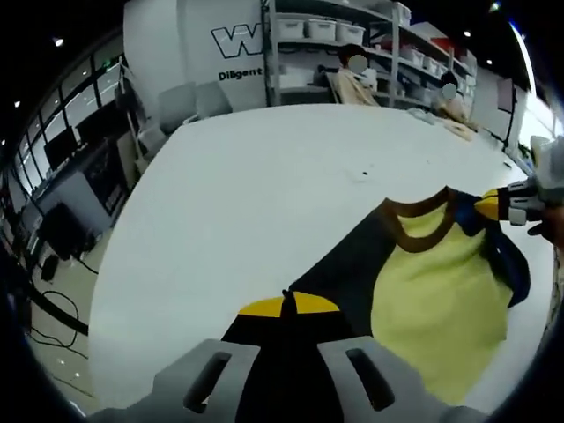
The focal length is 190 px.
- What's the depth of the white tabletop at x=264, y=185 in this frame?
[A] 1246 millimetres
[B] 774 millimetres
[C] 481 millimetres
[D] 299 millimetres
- [D]
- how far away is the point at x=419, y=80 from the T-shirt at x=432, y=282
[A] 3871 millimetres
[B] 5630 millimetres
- [A]
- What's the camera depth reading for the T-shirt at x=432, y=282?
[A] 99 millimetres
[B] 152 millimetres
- [B]
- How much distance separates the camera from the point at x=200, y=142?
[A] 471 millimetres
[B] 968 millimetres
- [A]
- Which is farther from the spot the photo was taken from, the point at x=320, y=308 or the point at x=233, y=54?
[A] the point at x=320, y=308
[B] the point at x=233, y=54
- [B]
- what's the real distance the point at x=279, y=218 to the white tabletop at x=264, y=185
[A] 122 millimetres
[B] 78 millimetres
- [B]
